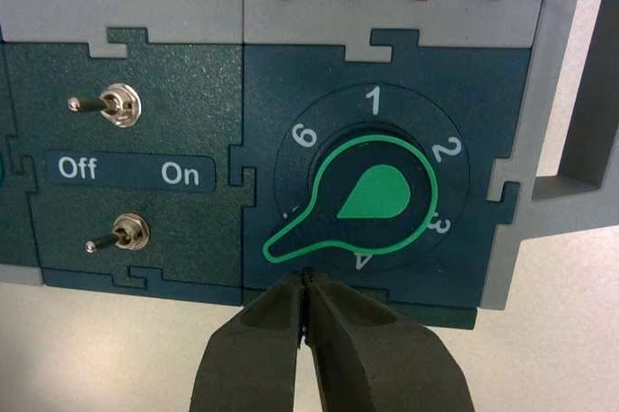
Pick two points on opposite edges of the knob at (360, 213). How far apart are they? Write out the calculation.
Real size: about 3.9 cm
Edges: (313, 181), (406, 246)
Size in pixels = sqrt((406 - 313)^2 + (246 - 181)^2) = 113 px
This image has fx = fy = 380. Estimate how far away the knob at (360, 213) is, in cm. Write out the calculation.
Distance = focal length * real size / size in pixels = 380 * 3.9 / 113 = 13.1 cm
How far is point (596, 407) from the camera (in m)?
0.255
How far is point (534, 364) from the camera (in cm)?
25.3
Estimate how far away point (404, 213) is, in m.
0.129
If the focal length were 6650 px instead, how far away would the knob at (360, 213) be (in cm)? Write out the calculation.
Distance = focal length * real size / size in pixels = 6650 * 3.9 / 113 = 229.5 cm
